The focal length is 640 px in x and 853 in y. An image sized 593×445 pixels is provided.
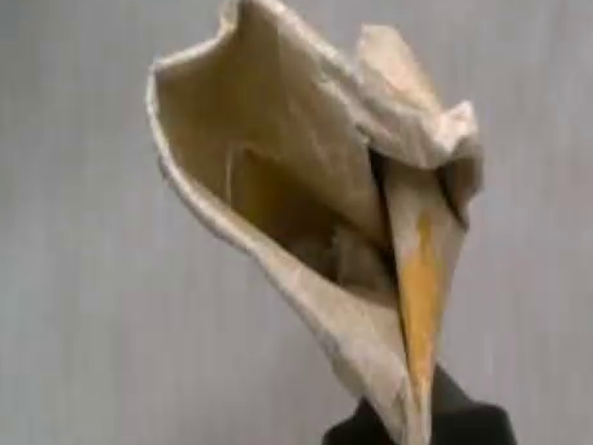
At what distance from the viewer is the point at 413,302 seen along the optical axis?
0.11 m

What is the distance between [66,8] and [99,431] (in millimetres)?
234

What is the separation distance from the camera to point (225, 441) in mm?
255

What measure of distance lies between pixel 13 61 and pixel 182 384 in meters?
0.20

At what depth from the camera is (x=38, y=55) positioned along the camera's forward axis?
388 millimetres

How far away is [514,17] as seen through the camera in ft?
1.45

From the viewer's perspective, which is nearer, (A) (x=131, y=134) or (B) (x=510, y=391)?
(B) (x=510, y=391)

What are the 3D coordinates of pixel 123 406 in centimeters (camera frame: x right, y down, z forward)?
(-6.9, 5.6, 26.3)

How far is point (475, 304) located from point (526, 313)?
0.99 inches

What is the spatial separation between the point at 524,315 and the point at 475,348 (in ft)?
0.10

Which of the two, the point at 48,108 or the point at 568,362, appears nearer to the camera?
the point at 568,362

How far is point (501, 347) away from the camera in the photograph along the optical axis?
0.28m

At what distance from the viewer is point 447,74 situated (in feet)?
1.32

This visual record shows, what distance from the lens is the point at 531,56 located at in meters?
0.42

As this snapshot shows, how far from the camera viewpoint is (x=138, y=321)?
0.29 metres

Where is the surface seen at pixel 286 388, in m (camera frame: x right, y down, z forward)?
(-0.004, 0.053, 0.269)

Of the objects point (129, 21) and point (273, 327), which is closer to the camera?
point (273, 327)

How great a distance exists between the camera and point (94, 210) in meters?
0.32

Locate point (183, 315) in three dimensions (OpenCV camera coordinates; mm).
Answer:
(-49, 32, 289)

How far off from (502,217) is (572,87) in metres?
0.12

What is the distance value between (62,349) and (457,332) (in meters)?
0.17
